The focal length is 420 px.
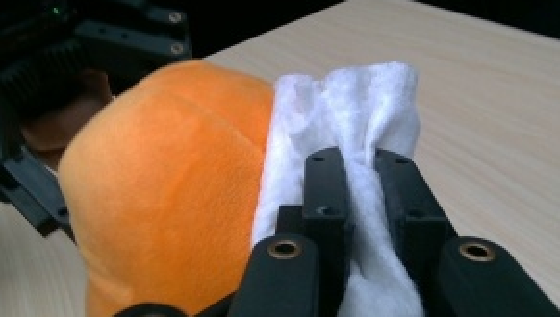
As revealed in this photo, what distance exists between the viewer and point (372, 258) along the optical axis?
7.8 centimetres

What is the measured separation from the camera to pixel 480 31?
0.501 meters

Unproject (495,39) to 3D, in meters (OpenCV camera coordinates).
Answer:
(0.259, -0.144, 0.480)

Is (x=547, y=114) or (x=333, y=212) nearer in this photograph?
(x=333, y=212)

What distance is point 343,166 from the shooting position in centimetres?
9.3

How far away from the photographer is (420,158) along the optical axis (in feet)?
1.127

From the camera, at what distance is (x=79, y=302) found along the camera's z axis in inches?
11.72

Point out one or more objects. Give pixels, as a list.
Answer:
- bunched white wipe (353, 171)

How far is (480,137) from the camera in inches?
13.73

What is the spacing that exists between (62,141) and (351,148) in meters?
0.154

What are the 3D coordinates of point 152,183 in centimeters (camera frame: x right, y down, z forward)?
(-3.4, 0.7, 11.7)

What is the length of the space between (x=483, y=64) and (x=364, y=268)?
0.435 m

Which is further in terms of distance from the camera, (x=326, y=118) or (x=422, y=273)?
(x=326, y=118)

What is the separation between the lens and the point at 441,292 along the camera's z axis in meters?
0.063

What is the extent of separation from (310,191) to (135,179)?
0.057 meters

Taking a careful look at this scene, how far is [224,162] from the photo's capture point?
4.04 inches

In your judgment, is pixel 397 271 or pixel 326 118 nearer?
pixel 397 271

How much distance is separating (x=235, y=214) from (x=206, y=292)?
0.019 meters
